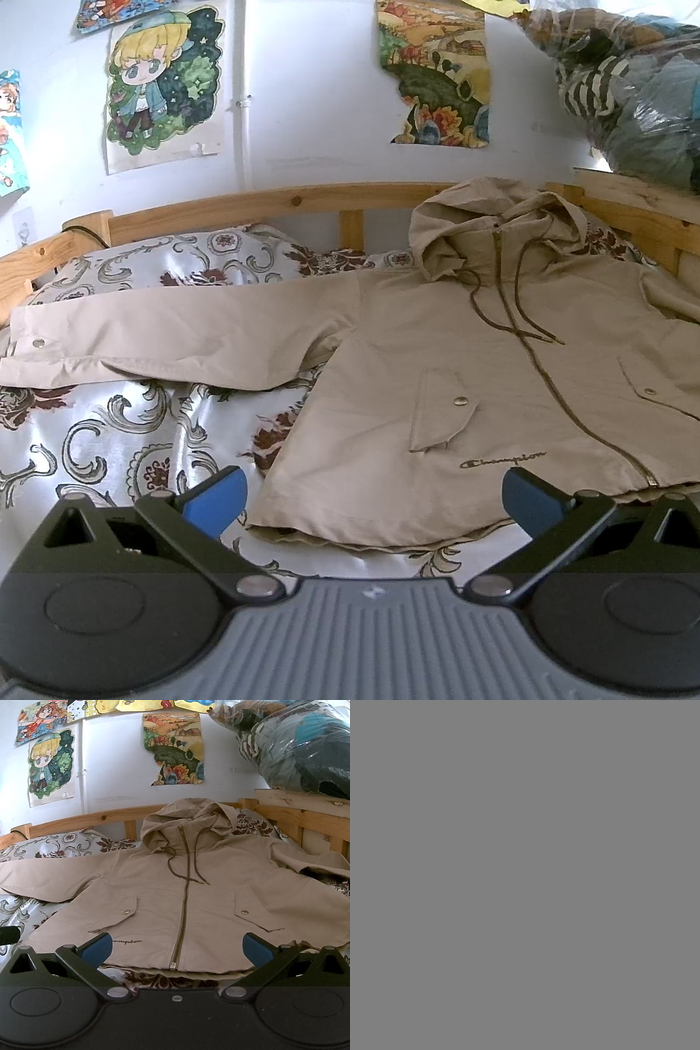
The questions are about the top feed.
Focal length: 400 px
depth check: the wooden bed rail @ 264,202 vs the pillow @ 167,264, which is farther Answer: The wooden bed rail
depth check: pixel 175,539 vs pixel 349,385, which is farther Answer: Pixel 349,385
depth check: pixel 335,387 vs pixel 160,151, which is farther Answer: Pixel 160,151
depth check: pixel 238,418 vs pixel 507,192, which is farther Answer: Pixel 507,192
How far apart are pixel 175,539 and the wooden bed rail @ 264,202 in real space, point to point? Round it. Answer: 73 centimetres
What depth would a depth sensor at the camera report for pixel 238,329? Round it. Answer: 53 centimetres
